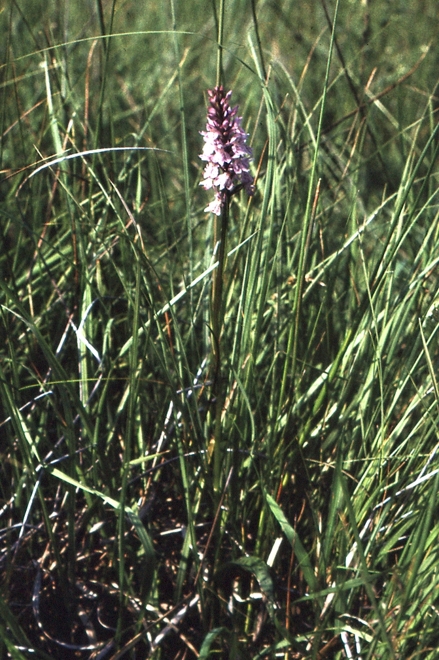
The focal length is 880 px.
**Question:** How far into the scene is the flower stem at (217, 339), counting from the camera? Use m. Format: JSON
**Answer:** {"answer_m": 0.521}

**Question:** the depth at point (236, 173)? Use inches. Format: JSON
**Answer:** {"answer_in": 19.4}

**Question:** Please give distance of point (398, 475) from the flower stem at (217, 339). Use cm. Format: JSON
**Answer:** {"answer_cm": 15.8}

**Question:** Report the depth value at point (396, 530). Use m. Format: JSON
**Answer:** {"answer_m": 0.553}

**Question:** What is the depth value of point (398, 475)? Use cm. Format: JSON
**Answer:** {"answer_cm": 57.5}

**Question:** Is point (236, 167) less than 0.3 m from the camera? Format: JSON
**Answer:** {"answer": false}

